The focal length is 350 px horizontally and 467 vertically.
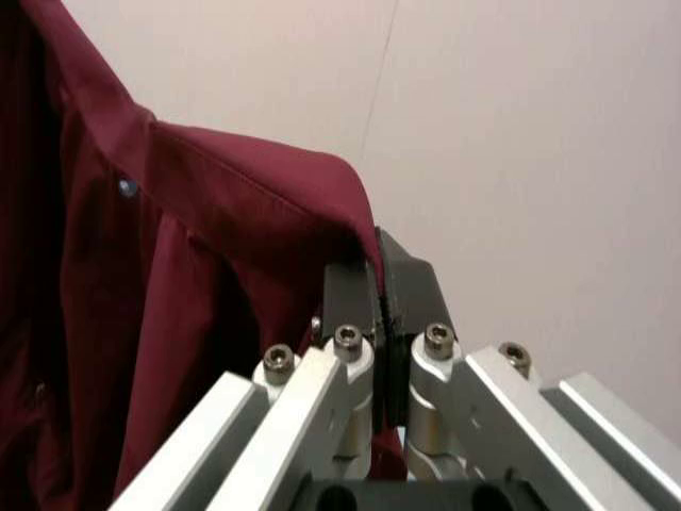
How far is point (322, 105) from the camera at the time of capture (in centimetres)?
80.7

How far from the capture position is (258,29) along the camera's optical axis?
885 millimetres

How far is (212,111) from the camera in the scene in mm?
1006

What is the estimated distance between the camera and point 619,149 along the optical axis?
1.745 feet

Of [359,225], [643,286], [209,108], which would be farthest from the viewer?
[209,108]

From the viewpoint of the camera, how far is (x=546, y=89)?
0.574m

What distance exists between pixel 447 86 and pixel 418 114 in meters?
0.065

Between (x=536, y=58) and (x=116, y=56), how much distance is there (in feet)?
4.382

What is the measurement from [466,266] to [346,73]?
15.90 inches

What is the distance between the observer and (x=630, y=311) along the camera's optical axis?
0.546 meters

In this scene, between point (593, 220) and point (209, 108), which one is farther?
point (209, 108)

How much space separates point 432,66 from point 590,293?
410 millimetres

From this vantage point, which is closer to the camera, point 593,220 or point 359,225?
point 359,225

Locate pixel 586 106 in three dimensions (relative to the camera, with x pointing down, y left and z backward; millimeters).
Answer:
(-180, -399, -548)

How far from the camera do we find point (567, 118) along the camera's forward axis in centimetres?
56.3

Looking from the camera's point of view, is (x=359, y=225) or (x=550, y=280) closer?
(x=359, y=225)

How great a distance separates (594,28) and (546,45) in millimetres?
64

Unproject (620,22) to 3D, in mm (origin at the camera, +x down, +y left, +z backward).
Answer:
(-264, -427, -516)

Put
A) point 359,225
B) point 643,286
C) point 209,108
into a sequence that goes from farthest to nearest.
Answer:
point 209,108 → point 643,286 → point 359,225

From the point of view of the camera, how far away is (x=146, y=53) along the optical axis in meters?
1.144

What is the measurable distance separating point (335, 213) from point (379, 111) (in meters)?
0.647

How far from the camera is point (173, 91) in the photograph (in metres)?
1.088

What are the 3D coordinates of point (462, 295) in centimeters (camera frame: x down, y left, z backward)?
(5.6, -24.6, -68.0)
